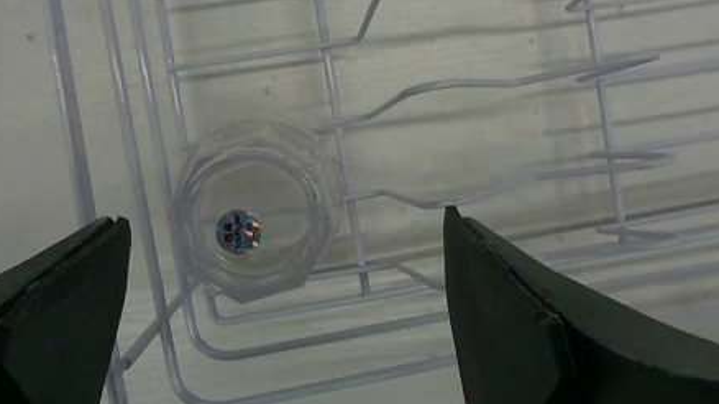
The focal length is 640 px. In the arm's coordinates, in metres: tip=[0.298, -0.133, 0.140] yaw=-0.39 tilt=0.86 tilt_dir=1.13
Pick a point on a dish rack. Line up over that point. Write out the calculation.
Dish rack: pixel (598, 76)
Where the gripper would land: (277, 246)
Gap right in the image ≈ 0.144 m
Gap up in the image ≈ 0.065 m
Image right, in the arm's axes = (cos(yaw), sin(yaw)) = (cos(-0.39), sin(-0.39)) = (0.925, -0.380)
Image up, in the arm's axes = (-sin(yaw), cos(yaw)) = (0.380, 0.925)
Move = gap right × image right + gap up × image up = 0.144 × (0.925, -0.380) + 0.065 × (0.380, 0.925) = (0.158, 0.005) m
Target = tip + move = (0.298, -0.133) + (0.158, 0.005) = (0.456, -0.128) m
Distance to move = √(0.158² + 0.005²) = 0.158 m
Lined up before the move (within 0.02 m)? 0.158 ≥ 0.02, so no
